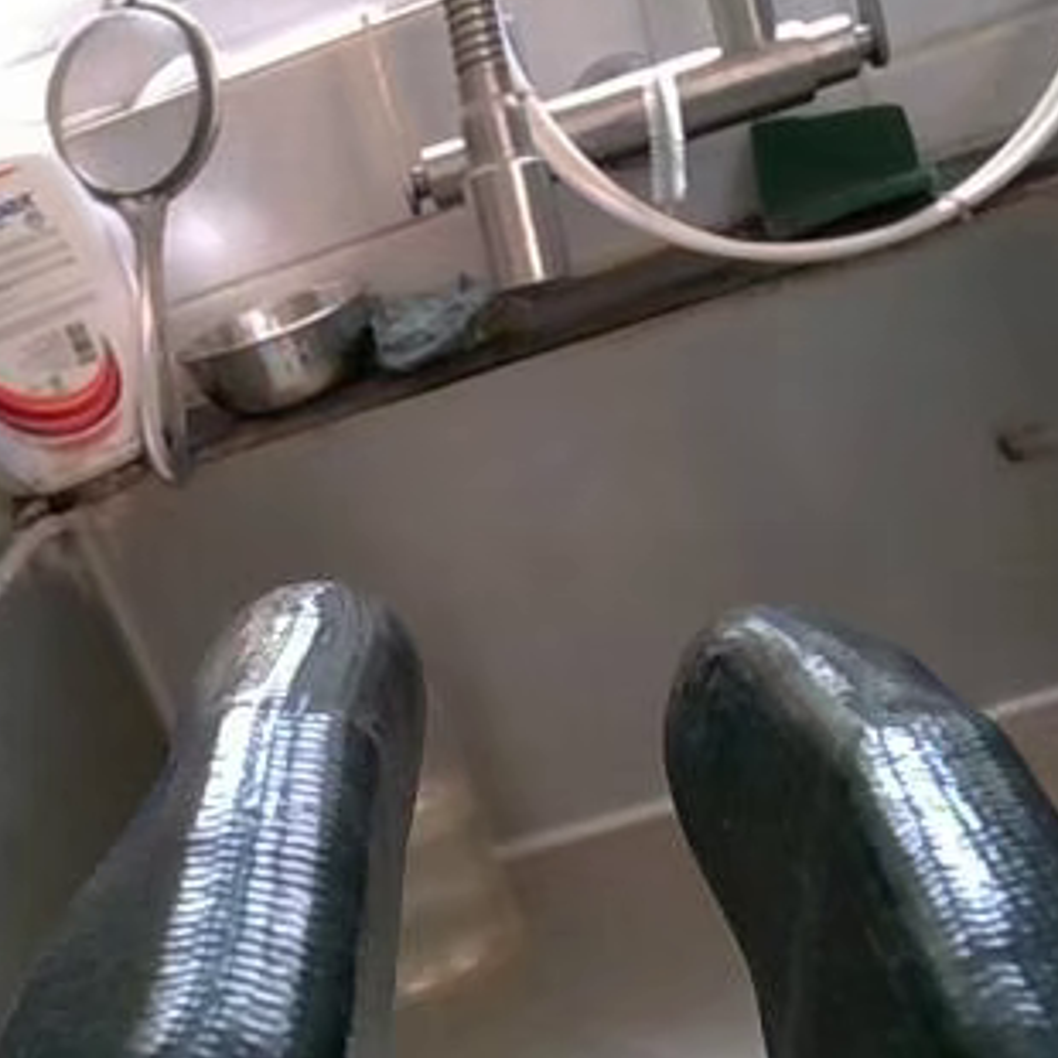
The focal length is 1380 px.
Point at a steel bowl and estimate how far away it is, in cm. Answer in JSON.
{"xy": [295, 349], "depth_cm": 54.1}
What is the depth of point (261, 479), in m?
0.552
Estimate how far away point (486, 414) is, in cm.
54.1
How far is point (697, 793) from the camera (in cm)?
9.7
